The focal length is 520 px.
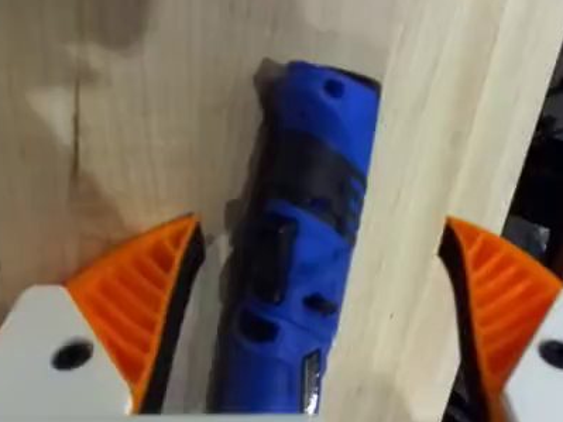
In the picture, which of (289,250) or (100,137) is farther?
(289,250)

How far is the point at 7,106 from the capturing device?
0.472 ft

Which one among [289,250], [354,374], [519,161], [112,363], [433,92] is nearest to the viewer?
[112,363]

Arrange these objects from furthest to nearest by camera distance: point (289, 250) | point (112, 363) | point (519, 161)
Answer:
point (519, 161) → point (289, 250) → point (112, 363)

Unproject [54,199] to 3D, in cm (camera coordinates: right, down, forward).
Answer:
(-7.0, -0.3, 16.1)

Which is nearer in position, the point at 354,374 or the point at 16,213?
the point at 16,213

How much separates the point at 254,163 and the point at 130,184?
0.170 feet

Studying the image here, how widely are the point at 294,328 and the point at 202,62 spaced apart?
0.103 metres

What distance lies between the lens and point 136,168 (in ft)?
0.575

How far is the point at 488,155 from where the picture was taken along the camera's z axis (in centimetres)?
33.5

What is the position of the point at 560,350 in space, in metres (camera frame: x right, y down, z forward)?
(0.078, 0.039, 0.140)

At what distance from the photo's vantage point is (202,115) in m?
0.184

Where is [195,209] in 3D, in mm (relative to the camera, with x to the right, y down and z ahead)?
(-32, 0, 197)

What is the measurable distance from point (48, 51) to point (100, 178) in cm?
4.1

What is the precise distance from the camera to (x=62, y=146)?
157mm

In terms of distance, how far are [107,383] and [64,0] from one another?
0.102 m

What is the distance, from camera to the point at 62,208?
164 millimetres

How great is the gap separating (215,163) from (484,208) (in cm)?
23.5

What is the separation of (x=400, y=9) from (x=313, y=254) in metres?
0.119

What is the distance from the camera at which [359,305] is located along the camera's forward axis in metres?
0.298

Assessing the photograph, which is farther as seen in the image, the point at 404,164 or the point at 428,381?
the point at 428,381

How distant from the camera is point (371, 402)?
0.355 meters

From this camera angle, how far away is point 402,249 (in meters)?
0.307
